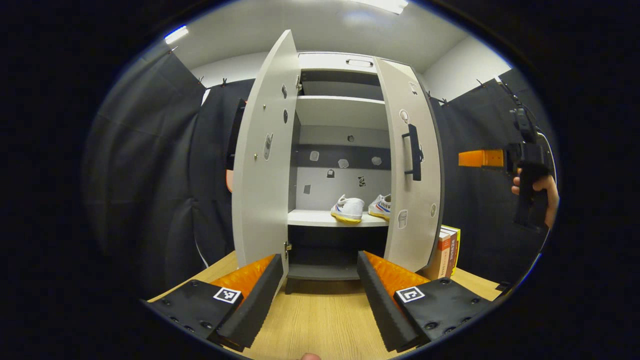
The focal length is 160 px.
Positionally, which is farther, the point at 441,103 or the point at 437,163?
the point at 441,103

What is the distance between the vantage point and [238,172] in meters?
0.185

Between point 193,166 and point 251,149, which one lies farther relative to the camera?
point 193,166

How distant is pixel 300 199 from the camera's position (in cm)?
72.3

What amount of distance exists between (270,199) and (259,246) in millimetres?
106

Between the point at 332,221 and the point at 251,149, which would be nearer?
the point at 251,149

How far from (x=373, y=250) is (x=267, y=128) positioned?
68.8 cm

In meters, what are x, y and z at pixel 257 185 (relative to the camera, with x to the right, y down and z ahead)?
(-0.097, 0.003, 0.235)

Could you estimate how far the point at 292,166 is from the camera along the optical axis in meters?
0.585

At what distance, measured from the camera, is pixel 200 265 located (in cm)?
70.2

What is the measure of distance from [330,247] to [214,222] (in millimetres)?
763

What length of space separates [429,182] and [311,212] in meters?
0.452

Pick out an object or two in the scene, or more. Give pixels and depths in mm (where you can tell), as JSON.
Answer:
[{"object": "desk", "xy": [320, 324]}, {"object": "shoe cabinet", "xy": [340, 150], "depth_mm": 726}]

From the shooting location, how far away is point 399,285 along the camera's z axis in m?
0.076

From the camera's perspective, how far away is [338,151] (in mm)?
726

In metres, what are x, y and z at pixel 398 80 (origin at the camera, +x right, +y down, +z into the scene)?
(0.180, -0.268, 0.261)

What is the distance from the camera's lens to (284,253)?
40.5 cm

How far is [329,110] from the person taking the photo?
1.885 feet
